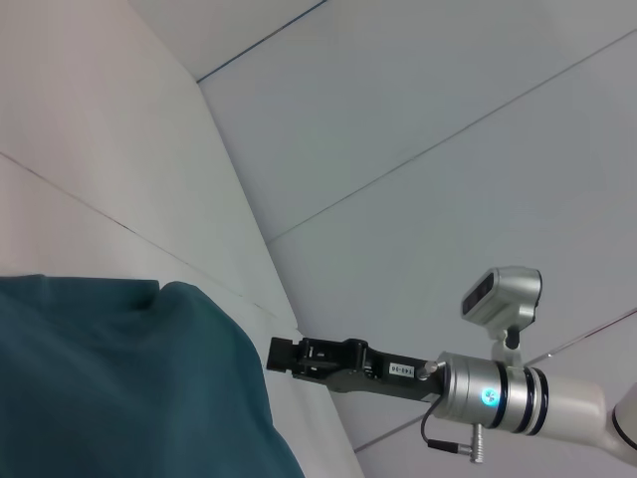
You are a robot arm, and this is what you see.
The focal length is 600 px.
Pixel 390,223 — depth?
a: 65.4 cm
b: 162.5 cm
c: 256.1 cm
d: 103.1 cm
d: 103.1 cm
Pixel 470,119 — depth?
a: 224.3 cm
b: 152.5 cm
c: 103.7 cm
c: 103.7 cm
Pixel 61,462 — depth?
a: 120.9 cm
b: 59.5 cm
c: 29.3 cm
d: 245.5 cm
c: 29.3 cm
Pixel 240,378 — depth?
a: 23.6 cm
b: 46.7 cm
b: 46.7 cm
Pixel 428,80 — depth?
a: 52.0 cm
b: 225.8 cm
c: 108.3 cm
c: 108.3 cm
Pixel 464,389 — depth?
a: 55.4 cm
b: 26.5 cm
a: 55.4 cm
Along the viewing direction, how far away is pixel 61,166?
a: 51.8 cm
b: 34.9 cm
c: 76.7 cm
a: 51.8 cm
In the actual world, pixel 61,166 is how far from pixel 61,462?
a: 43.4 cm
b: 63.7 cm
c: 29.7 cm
c: 29.7 cm
